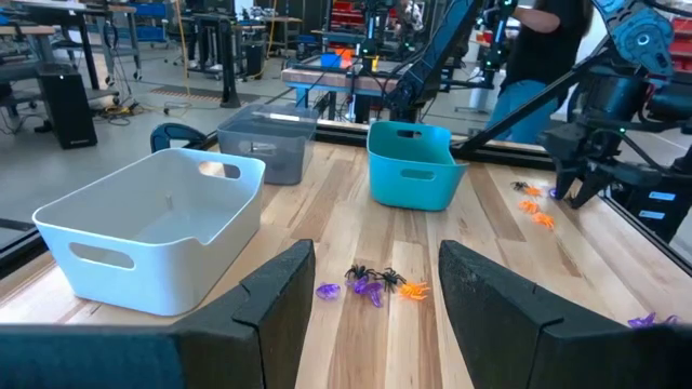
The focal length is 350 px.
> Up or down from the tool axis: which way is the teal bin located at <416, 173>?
down
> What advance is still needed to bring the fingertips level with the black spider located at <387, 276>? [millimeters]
roughly 226 mm
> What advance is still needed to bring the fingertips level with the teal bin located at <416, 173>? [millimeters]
roughly 371 mm
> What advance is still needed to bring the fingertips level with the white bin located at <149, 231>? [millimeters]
roughly 273 mm
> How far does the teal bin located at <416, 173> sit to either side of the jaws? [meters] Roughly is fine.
0.08 m right
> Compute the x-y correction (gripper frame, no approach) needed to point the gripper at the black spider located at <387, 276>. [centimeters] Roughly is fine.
3 cm right; 15 cm down
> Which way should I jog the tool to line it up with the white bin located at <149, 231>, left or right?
left
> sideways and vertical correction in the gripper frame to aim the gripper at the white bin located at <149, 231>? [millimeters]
245 mm left; 122 mm down
